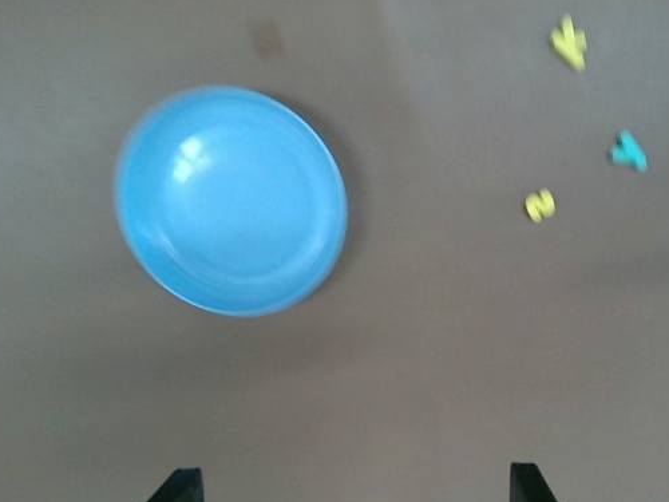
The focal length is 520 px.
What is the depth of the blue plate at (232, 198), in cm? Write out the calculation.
True span ≈ 20.3 cm
Opposite edges: (145, 116), (317, 287)
Apparent span = √((317 - 145)² + (287 - 116)²) = 243 px
Distance = focal length × true span / apparent span = 520 × 20.3 / 243 = 43.4 cm
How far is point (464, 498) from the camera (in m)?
0.561
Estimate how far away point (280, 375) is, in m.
0.520
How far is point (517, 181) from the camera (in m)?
0.471
